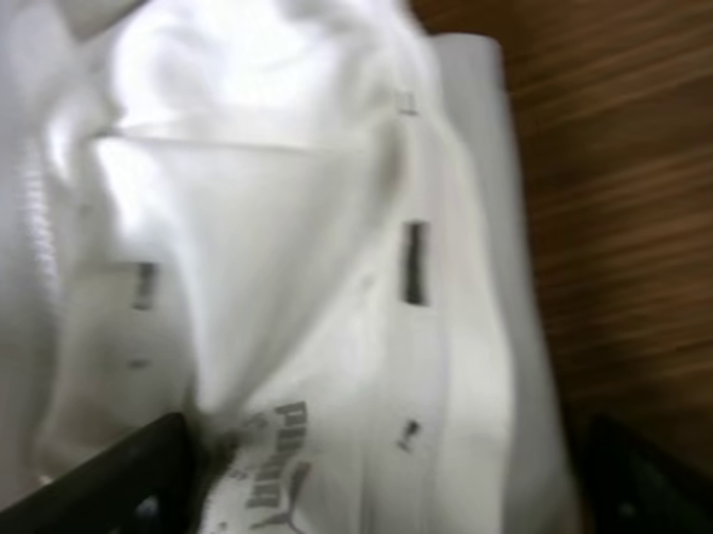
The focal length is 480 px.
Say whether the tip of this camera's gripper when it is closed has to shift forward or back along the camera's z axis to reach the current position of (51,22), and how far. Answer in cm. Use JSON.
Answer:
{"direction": "forward", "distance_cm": 2.4}

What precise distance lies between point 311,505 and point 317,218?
0.166 ft

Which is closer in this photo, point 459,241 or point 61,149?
point 459,241

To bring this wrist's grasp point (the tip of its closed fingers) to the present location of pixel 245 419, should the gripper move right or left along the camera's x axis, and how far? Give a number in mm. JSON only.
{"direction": "left", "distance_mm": 27}

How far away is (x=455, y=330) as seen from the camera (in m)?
0.08

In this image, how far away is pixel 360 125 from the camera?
95mm

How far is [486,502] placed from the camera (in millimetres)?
78

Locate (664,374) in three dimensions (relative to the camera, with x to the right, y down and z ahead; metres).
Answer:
(0.064, 0.023, 0.095)

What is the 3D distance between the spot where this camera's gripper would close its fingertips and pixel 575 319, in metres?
0.05

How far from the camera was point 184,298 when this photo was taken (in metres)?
0.10

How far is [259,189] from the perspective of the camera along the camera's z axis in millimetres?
97

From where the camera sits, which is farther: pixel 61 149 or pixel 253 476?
pixel 61 149

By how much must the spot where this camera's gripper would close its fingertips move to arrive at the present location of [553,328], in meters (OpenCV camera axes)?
(0.037, -0.020, 0.008)

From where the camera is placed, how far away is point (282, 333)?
9.3cm

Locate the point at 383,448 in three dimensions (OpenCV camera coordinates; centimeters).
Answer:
(0.5, 3.1, 8.3)

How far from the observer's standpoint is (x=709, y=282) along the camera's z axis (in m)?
0.09

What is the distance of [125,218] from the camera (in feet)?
0.34

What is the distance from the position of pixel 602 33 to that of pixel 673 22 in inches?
0.56

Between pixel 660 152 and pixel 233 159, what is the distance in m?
0.09

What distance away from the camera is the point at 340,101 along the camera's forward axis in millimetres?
96

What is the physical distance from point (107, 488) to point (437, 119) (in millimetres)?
80

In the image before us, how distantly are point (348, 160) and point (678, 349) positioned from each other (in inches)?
3.07

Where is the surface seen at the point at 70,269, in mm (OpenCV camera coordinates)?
(-62, 1, 109)

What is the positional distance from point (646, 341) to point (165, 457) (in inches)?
3.81
